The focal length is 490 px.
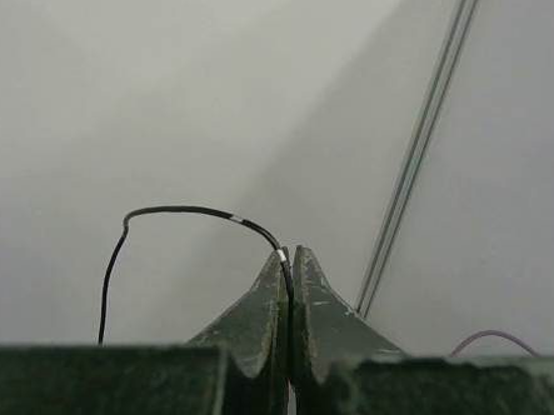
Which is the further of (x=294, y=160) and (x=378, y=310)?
(x=378, y=310)

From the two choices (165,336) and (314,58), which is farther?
(165,336)

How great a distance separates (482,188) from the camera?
881 mm

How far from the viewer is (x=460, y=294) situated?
94.1cm

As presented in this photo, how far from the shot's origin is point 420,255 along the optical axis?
101.4 centimetres

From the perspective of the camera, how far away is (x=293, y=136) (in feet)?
2.658

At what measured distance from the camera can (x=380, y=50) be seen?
823 mm

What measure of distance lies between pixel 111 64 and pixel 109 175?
15.0 centimetres

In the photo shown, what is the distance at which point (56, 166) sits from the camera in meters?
0.626

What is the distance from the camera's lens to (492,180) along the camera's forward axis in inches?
33.95

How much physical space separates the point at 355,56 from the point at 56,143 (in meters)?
0.474

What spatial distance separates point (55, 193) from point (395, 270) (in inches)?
28.22

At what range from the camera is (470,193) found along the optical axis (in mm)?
902

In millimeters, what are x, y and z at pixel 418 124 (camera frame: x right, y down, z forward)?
(281, -166, 961)

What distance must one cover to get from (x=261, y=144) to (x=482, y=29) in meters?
0.449

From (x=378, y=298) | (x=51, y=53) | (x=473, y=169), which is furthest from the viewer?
(x=378, y=298)

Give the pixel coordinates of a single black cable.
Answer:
(176,209)

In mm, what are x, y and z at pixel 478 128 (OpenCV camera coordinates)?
(367, -145, 873)
